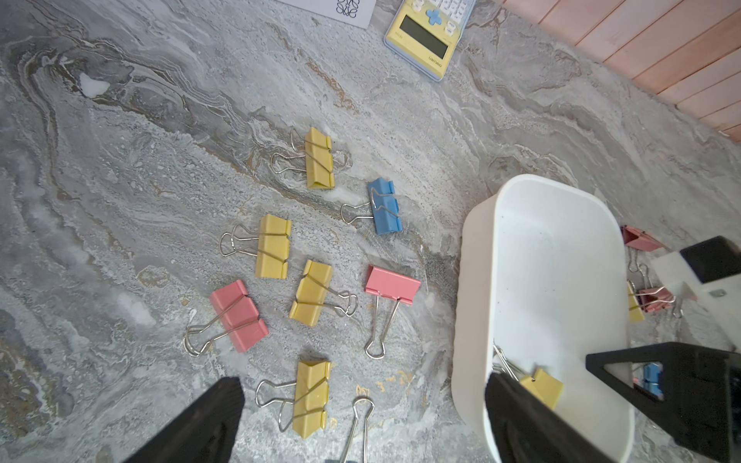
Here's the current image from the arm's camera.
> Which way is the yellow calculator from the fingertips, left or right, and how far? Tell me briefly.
Close to 2.8 inches right.
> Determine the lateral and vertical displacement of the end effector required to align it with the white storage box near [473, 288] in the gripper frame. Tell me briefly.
Shift 4.0 inches right and 2.4 inches down.
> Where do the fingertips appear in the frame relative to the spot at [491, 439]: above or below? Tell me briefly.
The fingertips appear above the spot at [491, 439] in the frame.
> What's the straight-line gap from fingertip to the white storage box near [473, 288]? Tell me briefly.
6.9 inches, roughly.
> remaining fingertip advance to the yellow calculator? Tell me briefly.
11.8 inches along the approach axis.
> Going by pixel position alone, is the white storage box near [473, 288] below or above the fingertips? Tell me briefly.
The white storage box near [473, 288] appears above the fingertips in the shot.
